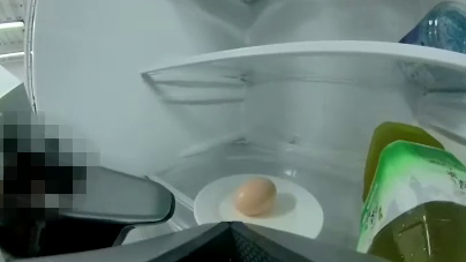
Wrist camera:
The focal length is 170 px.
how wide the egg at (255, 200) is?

In reality, the egg at (255, 200) is 5cm wide.

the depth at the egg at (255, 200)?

The camera is separated from the egg at (255, 200) by 18cm.

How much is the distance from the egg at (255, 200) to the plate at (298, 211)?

The distance of the egg at (255, 200) from the plate at (298, 211) is about 6cm.

